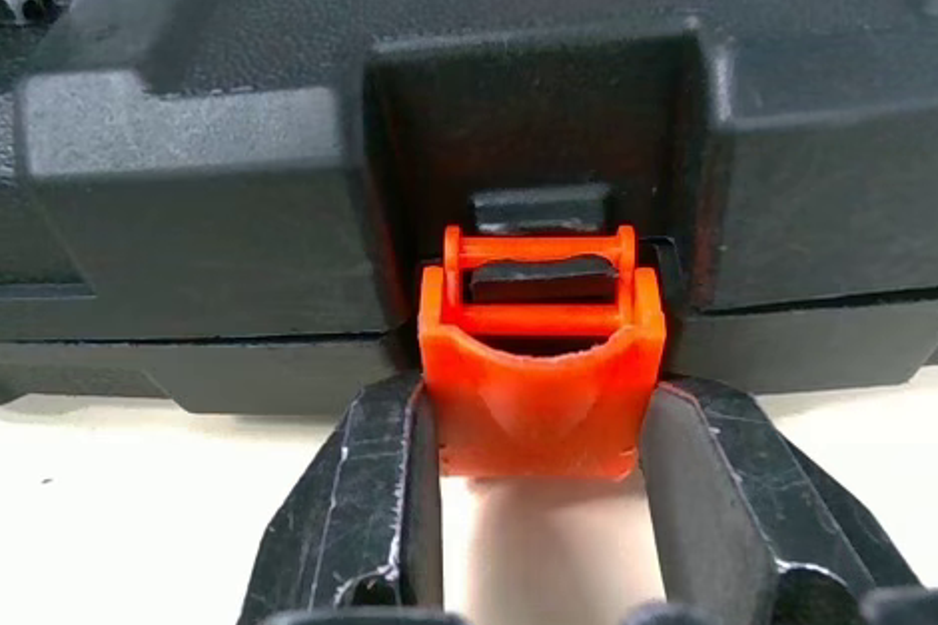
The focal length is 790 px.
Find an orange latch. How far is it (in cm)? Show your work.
Location: (519, 414)
Endpoints: (422, 352), (661, 352)
Apparent span = 661 - 422 = 239 px
True span ~ 2.8 cm
Distance from the camera = focal length * true span / apparent span = 790 * 2.8 / 239 = 9.3 cm
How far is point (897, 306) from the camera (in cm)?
9.7
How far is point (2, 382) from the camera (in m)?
0.128
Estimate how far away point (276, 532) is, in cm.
6.9
